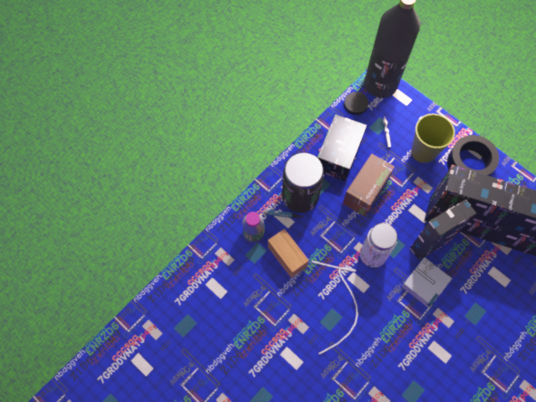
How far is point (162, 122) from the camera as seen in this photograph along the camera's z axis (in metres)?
2.252

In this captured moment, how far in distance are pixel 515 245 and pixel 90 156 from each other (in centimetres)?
152.2

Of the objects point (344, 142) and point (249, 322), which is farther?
point (344, 142)

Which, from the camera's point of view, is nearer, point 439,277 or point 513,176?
point 439,277

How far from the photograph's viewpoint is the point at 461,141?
1.387 meters

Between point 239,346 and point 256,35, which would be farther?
point 256,35

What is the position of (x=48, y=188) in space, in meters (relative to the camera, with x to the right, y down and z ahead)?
(-0.800, -0.044, 2.146)

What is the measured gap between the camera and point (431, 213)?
1314 mm

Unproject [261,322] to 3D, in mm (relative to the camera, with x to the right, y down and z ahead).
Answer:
(-14, 263, 1273)

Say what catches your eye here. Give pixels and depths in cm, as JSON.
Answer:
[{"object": "block", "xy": [287, 253], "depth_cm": 128.0}]

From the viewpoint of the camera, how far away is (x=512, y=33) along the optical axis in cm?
241.6

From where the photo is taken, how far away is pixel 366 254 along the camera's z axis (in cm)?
126.9

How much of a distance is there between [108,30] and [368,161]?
1.517 metres

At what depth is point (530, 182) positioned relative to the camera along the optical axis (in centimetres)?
140.0

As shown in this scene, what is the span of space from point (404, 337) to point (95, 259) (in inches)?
46.88

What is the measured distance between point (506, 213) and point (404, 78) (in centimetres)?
124.2

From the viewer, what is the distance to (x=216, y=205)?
2124mm

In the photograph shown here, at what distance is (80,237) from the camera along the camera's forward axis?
81.75 inches
